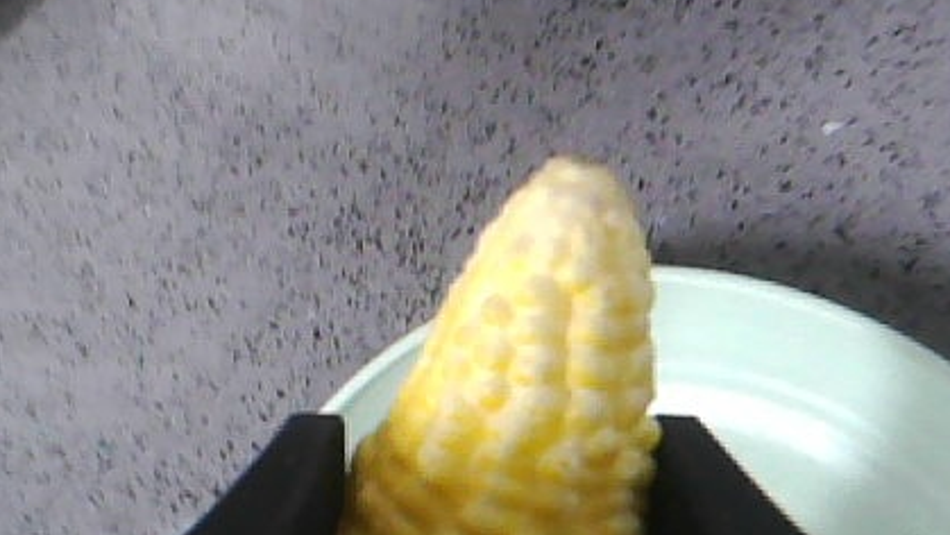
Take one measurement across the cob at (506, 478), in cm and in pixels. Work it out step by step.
Real span ≈ 3.0 cm
Edges: (352, 477), (649, 479)
Span in pixels = √((649 - 352)² + (479 - 477)²) = 297 px
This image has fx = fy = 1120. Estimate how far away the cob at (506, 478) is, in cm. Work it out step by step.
Distance from the camera = focal length · real span / span in pixels = 1120 · 3.0 / 297 = 11.3 cm
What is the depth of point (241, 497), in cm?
9.6
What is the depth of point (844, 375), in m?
0.20
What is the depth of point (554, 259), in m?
0.11
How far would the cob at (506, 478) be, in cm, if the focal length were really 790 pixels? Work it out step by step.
Distance from the camera = focal length · real span / span in pixels = 790 · 3.0 / 297 = 8.0 cm
